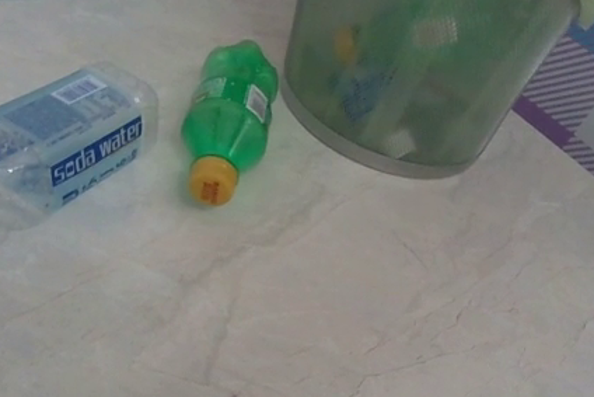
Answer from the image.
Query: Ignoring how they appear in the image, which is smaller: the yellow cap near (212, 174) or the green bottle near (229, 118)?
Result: yellow cap
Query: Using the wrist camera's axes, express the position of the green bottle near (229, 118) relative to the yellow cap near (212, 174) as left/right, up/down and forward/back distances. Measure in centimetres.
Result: 0.6 right; 4.1 up; 2.0 forward
